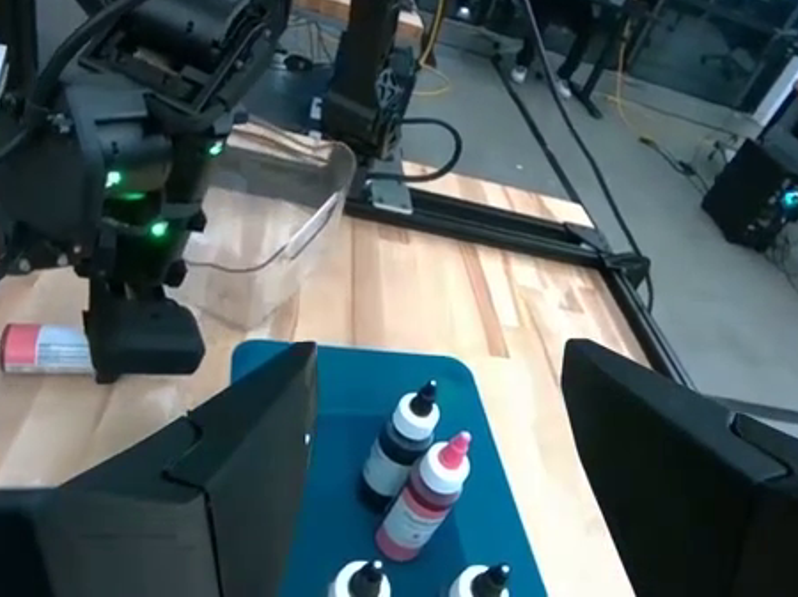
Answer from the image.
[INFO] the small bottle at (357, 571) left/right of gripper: left
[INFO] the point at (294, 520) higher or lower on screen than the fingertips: lower
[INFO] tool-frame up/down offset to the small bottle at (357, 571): 17 cm down
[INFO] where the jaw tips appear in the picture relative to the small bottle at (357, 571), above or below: above
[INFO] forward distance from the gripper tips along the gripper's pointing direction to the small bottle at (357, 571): 11 cm
